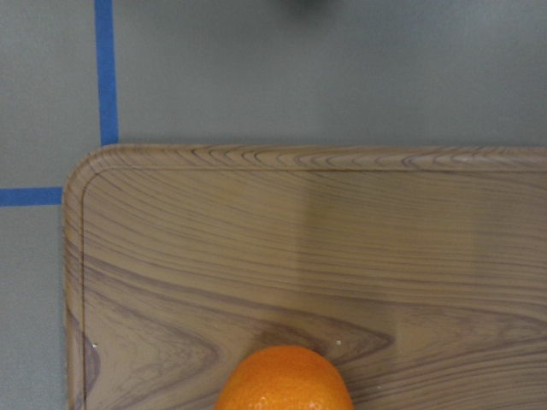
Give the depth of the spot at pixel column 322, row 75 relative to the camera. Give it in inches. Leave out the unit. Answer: 9.0
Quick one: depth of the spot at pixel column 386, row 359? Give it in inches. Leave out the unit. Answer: 8.8
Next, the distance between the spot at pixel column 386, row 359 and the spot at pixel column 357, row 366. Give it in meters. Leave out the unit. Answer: 0.017
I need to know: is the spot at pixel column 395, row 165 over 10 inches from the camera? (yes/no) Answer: no
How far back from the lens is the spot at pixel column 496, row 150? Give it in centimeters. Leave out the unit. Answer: 22.4
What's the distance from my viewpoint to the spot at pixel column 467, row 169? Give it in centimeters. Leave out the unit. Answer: 21.9
